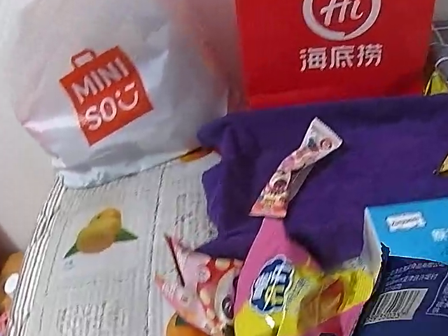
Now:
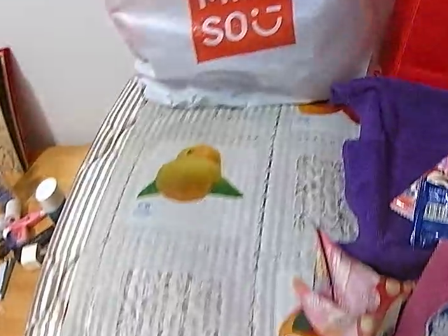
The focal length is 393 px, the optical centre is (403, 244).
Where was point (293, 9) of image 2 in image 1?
[143, 82]
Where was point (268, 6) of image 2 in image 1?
[125, 86]
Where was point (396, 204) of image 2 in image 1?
[254, 209]
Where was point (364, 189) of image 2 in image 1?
[216, 202]
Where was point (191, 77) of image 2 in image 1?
[90, 159]
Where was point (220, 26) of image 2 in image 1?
[97, 112]
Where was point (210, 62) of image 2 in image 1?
[98, 142]
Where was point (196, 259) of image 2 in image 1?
[106, 291]
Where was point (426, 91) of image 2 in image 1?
[276, 112]
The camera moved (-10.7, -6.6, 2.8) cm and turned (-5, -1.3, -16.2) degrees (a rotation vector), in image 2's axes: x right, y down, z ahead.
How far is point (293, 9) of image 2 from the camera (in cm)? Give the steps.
Match in image 1: (143, 82)
Lens distortion: too large to triangulate
Depth by eye ≈ 26.5 cm
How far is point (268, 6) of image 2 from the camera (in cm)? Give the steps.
Match in image 1: (125, 86)
Lens distortion: too large to triangulate
Depth by eye ≈ 25.9 cm
